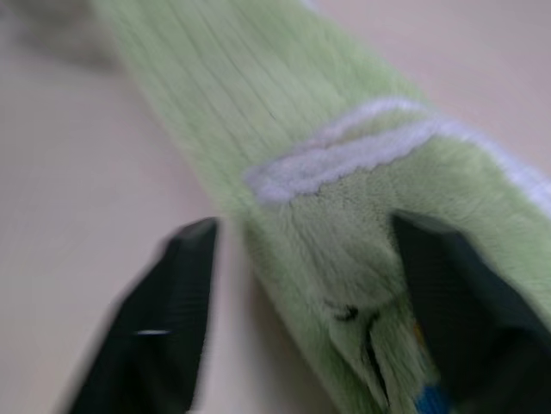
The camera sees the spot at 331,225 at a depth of 10.4 centimeters.
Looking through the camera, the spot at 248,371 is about 11.4 centimeters away.
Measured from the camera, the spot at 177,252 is 7.6 centimeters away.
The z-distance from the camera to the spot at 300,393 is 11.1 centimeters.
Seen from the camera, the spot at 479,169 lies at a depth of 11.0 centimeters.
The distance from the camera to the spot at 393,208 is 10.3 centimeters.
